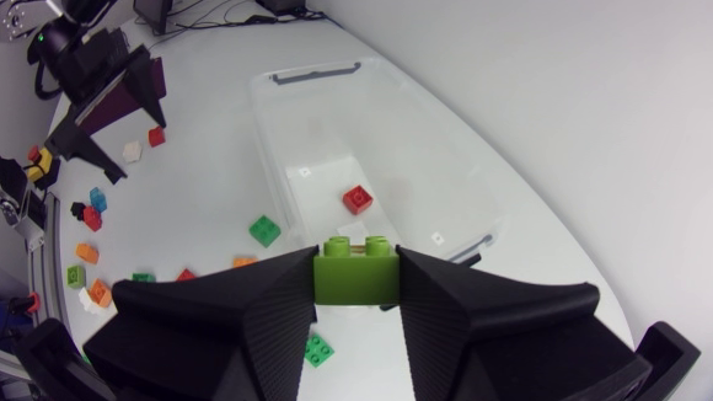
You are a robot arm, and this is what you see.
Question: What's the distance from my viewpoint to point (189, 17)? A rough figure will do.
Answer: 77 cm

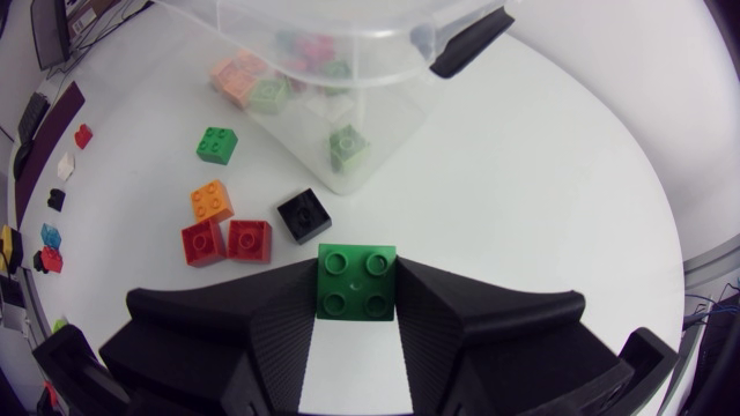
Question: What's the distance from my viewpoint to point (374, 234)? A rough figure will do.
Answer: 22 cm

